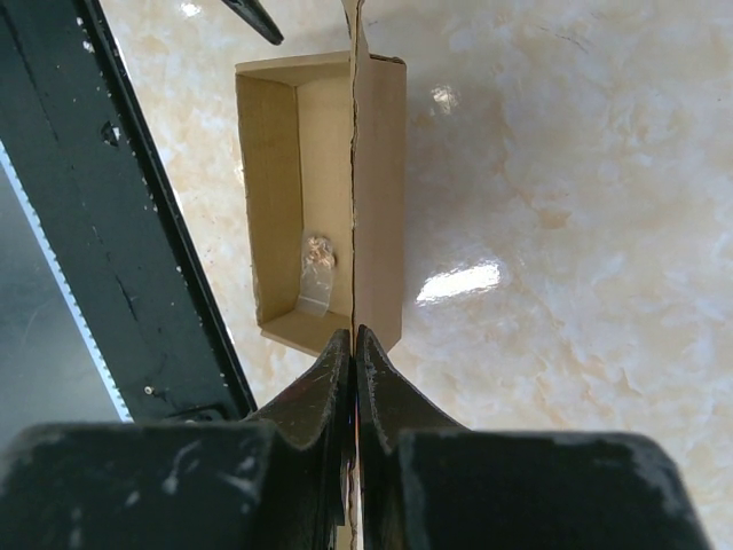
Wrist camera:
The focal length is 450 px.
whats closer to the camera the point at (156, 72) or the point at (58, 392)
The point at (156, 72)
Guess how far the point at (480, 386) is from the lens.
14.1 inches
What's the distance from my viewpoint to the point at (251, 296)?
14.9 inches
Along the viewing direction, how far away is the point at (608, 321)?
12.7 inches
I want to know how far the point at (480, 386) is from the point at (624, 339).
4.4 inches
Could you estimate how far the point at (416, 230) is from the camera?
13.1 inches
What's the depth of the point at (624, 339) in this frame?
12.8 inches
